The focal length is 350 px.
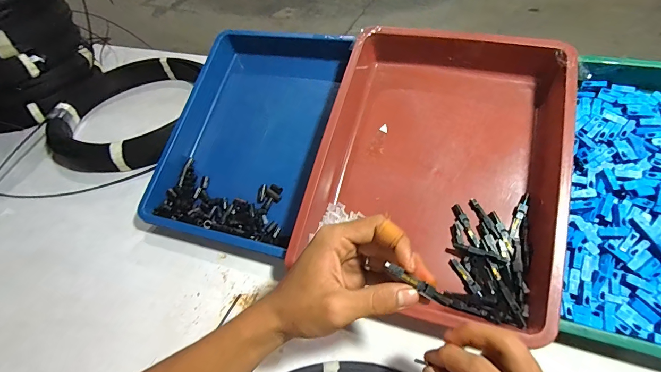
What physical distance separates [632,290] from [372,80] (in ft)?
1.25

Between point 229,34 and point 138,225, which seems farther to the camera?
point 229,34

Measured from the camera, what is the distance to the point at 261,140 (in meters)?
0.51

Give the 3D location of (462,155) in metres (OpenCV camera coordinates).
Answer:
(0.163, -0.038, 0.432)

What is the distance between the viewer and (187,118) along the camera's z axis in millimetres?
516

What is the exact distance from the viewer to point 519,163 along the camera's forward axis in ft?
1.37

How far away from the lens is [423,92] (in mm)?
475

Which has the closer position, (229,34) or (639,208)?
(639,208)

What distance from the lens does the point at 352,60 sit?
1.519 ft

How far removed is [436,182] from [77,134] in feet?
2.07

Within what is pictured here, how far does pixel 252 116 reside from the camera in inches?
20.88

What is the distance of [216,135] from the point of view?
0.54 meters

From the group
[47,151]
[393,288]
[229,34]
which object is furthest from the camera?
[47,151]

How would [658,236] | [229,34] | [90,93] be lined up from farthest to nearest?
[90,93]
[229,34]
[658,236]

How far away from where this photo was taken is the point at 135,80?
74.3 centimetres

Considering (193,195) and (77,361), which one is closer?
(77,361)

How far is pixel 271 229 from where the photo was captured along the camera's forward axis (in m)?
0.45

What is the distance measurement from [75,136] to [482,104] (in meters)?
0.68

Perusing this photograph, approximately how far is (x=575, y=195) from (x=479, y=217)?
100 millimetres

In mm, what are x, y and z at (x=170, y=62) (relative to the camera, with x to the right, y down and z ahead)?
(-331, -256, 732)

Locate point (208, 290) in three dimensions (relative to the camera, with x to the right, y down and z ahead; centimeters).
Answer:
(-14.2, 12.2, 40.9)

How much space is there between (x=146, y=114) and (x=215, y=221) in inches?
15.75

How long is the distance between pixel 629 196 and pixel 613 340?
0.496 ft
